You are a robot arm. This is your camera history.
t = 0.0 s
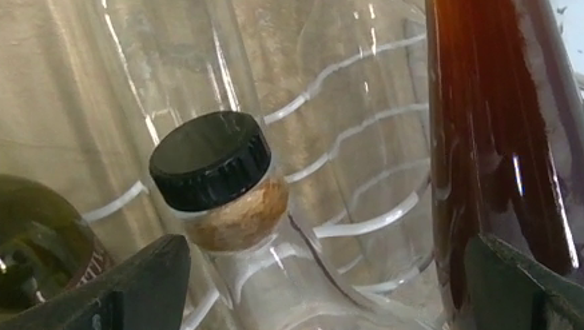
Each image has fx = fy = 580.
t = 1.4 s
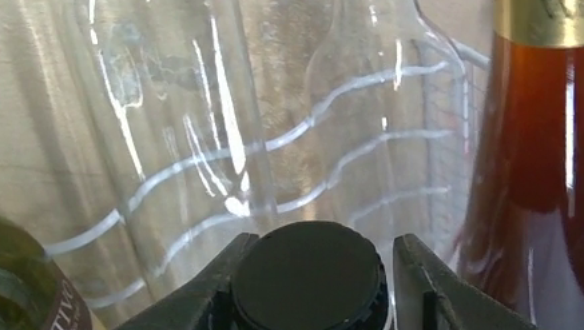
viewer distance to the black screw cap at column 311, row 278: 11 cm
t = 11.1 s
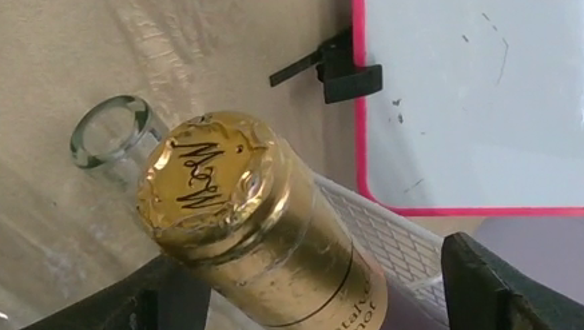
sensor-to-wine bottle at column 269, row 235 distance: 10 cm
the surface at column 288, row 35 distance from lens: 29 cm
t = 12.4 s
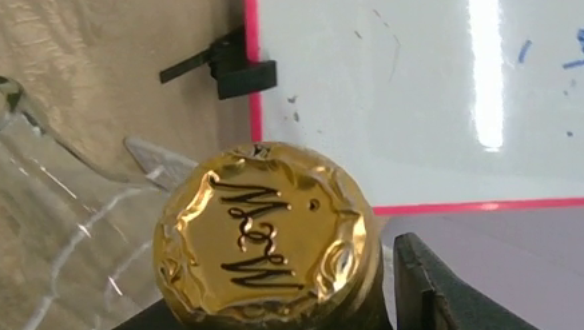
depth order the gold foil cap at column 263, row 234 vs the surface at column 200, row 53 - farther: The surface at column 200, row 53
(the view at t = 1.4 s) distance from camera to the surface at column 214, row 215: 28 cm
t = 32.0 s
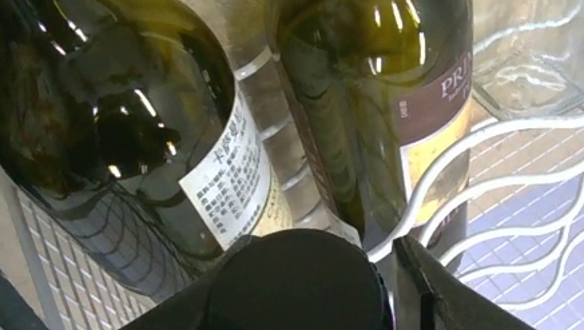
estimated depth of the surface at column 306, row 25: 19 cm
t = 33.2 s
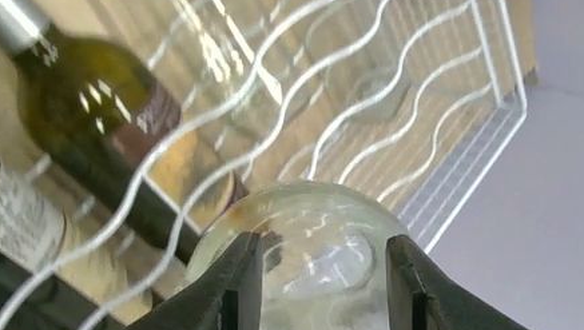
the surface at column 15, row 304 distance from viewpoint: 26 cm
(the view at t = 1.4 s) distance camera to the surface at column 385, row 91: 29 cm
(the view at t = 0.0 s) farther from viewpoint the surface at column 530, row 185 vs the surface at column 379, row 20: The surface at column 379, row 20
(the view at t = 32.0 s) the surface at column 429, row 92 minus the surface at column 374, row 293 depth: 10 cm
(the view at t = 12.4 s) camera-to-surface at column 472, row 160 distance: 33 cm
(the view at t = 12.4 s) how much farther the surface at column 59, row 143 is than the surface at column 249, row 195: 16 cm
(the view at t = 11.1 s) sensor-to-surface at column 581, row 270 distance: 61 cm
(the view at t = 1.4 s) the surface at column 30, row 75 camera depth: 22 cm
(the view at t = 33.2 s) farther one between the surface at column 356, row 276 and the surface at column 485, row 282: The surface at column 485, row 282
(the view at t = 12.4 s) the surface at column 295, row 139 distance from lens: 31 cm
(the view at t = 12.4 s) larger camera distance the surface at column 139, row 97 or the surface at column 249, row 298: The surface at column 139, row 97
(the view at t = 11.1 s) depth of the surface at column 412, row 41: 28 cm
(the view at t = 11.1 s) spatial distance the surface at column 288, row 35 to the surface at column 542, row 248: 48 cm
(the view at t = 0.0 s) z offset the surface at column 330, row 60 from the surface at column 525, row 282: 20 cm
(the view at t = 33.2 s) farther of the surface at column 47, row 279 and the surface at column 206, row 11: The surface at column 206, row 11
